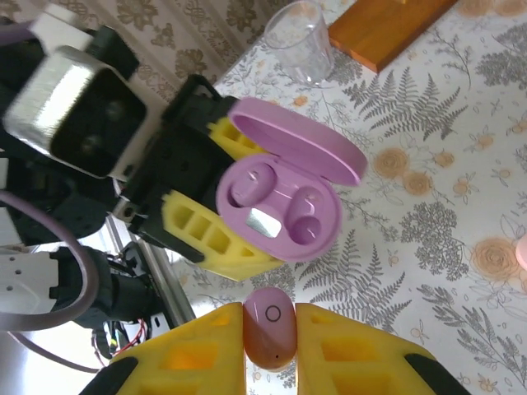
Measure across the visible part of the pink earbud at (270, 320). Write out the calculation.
Actual size ≈ 2.1 cm
Edges: (270, 287), (270, 369)
Size in the image = 369 − 287 = 82 px
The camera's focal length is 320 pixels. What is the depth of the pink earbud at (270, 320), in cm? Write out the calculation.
Depth = focal length × actual size ÷ size in the image = 320 × 2.1 ÷ 82 = 8.2 cm
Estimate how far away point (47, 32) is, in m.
0.14
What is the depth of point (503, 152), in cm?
33.3
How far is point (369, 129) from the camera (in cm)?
41.6
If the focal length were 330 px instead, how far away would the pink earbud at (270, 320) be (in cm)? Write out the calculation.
Depth = focal length × actual size ÷ size in the image = 330 × 2.1 ÷ 82 = 8.5 cm
